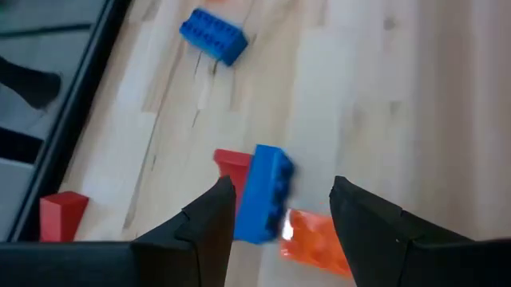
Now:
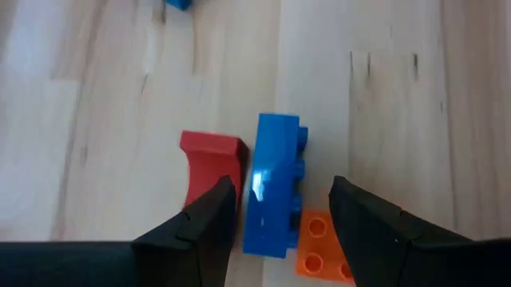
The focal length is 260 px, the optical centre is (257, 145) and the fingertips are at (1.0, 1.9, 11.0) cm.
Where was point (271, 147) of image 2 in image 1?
[261, 168]
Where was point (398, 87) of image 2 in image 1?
[378, 126]
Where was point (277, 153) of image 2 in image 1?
[264, 173]
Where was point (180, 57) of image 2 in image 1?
[222, 98]
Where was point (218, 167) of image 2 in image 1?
[237, 175]
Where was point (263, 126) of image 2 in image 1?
[257, 153]
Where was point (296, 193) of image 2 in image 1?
[277, 201]
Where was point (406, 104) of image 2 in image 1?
[383, 140]
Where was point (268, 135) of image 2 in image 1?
[260, 160]
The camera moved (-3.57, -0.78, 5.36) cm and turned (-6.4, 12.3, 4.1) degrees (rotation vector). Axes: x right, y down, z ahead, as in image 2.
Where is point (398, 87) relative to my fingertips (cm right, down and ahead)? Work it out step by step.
Match in image 1: (378, 126)
Lens distortion: small
Corrected for the turn = (378, 126) rotated by (6.4, -12.3, -4.1) degrees = (314, 93)
Disparity in x = 314 − 398 = -84 px
Pixels from centre = 314 − 257 = 57 px
Depth = (focal length × move right − pixels from centre × move ahead) / disparity = (260 × (-3.57) − 57 × 5.36) / (-84) = (-928.2 − 305.52) / (-84) = -1233.72 / (-84) = 14.7 cm
Right of the camera = (x − centre x) × depth / focal length = (398 − 257) × 14.7 / 260 = 8.0 cm
Down from the camera = (y − centre y) × depth / focal length = (87 − 145) × 14.7 / 260 = -3.3 cm
From the fingertips = (right, down, depth) − fingertips = (8.0, -3.3, 14.7) − (1.0, 1.9, 11.0) = (7.0, -5.2, 3.7) cm
Is that point where the fingertips would close? no
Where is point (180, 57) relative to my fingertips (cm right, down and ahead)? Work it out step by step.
Match in image 1: (222, 98)
Lens distortion: small
Corrected for the turn = (222, 98) rotated by (6.4, -12.3, -4.1) degrees = (156, 69)
Disparity in x = 156 − 180 = -24 px
Pixels from centre = 156 − 257 = -101 px
Depth = (focal length × move right − pixels from centre × move ahead) / disparity = (260 × (-3.57) − (-101) × 5.36) / (-24) = (-928.2 − (-541.36)) / (-24) = -386.84 / (-24) = 16.1 cm
Right of the camera ≈ -4.9 cm
Down from the camera ≈ -5.6 cm
From the fingertips = (right, down, depth) − fingertips = (-4.9, -5.6, 16.1) − (1.0, 1.9, 11.0) = (-5.9, -7.5, 5.1) cm
Is that point where the fingertips would close? no
